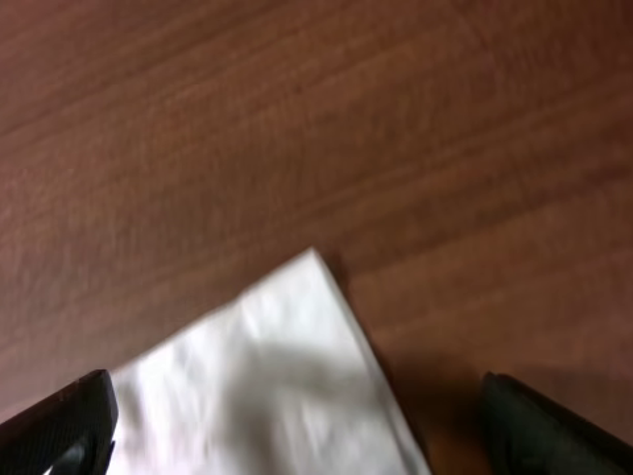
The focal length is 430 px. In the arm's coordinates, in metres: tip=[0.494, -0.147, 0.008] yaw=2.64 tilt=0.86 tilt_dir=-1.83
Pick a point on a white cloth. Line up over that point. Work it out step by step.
White cloth: at (256, 397)
Where the gripper would land: (327, 397)
Offset right in the picture: about -0.021 m
Offset up in the picture: about 0.000 m
Picture right, in the arm's axes = (cos(yaw), sin(yaw)) = (cos(2.64), sin(2.64)) = (-0.877, 0.481)
Picture up, in the arm's axes = (-sin(yaw), cos(yaw)) = (-0.481, -0.877)
Move = offset right * picture right + offset up * picture up = -0.021 * (-0.877, 0.481) + 0.000 * (-0.481, -0.877) = (0.018, -0.010) m
New position = tip + move = (0.494, -0.147) + (0.018, -0.010) = (0.512, -0.157) m
Distance to move = sqrt(0.018^2 + (-0.010)^2) = 0.021 m
Lined up already (within 0.02 m)? 0.021 >= 0.02, so no
